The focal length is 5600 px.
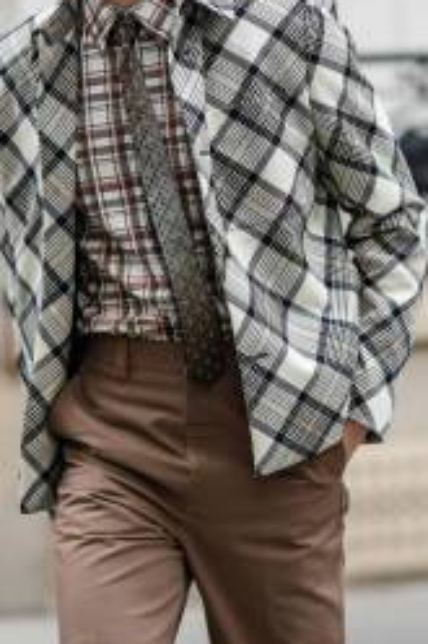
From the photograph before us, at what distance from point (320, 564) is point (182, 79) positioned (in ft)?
2.97

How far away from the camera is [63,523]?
28.2 ft

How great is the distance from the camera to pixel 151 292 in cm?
849

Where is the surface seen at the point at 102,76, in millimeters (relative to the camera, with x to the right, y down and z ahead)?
(-169, -372, 8501)

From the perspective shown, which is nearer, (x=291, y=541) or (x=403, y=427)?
(x=291, y=541)

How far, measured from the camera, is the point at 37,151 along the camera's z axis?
861 cm

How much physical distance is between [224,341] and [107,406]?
0.22 metres

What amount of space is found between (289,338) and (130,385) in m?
0.25

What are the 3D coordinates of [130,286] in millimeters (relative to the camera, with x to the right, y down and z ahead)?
(-126, -53, 8500)

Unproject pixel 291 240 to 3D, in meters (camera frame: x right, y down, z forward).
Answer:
(0.12, -0.13, 8.60)

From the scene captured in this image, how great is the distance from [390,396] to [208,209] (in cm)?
62

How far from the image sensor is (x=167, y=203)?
8.45 meters

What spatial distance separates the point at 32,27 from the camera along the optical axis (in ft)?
28.3

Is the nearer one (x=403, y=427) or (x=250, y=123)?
(x=250, y=123)

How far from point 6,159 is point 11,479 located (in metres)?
8.46

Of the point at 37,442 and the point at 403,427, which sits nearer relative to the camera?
the point at 37,442

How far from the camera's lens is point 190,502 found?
862 cm

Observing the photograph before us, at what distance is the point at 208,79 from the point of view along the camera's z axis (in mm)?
8528

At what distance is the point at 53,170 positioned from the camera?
8526 mm

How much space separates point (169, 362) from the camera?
8524 mm

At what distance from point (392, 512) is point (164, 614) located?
9.80 metres
